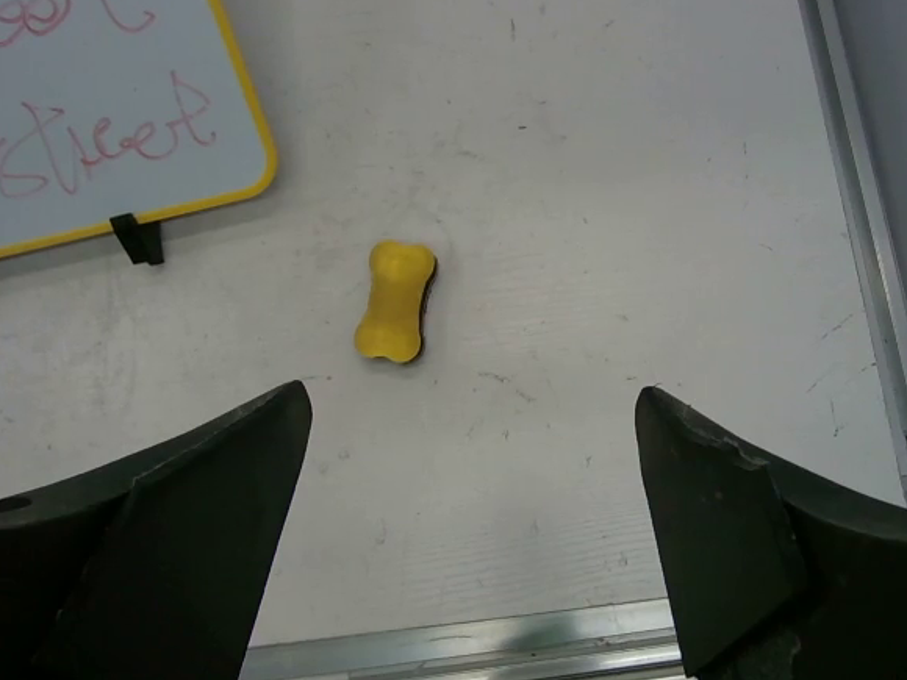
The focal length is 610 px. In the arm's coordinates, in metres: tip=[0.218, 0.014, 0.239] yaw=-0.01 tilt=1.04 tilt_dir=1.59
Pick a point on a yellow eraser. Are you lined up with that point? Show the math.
Yellow eraser: at (390, 332)
Spot straight below the gripper: (508, 415)
Gap right in the picture ≈ -0.069 m
Gap up in the picture ≈ 0.048 m
Picture right, in the arm's axes = (cos(yaw), sin(yaw)) = (cos(-0.01), sin(-0.01)) = (1.000, -0.010)
Picture up, in the arm's axes = (-sin(yaw), cos(yaw)) = (0.010, 1.000)
Move = gap right × picture right + gap up × picture up = -0.069 × (1.000, -0.010) + 0.048 × (0.010, 1.000) = (-0.069, 0.049) m
Target = tip + move = (0.218, 0.014) + (-0.069, 0.049) = (0.149, 0.063) m
Length of the move = √((-0.069)² + 0.049²) = 0.085 m
Lined up (within 0.02 m)? 0.085 ≥ 0.02, so no
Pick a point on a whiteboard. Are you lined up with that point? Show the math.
Whiteboard: at (129, 111)
Spot straight below the gripper: (508, 415)
Gap right in the picture ≈ -0.212 m
Gap up in the picture ≈ 0.167 m
Picture right, in the arm's axes = (cos(yaw), sin(yaw)) = (cos(-0.01), sin(-0.01)) = (1.000, -0.010)
Picture up, in the arm's axes = (-sin(yaw), cos(yaw)) = (0.010, 1.000)
Move = gap right × picture right + gap up × picture up = -0.212 × (1.000, -0.010) + 0.167 × (0.010, 1.000) = (-0.210, 0.169) m
Target = tip + move = (0.218, 0.014) + (-0.210, 0.169) = (0.008, 0.183) m
Length of the move = √((-0.210)² + 0.169²) = 0.270 m
Lined up (within 0.02 m)? 0.270 ≥ 0.02, so no
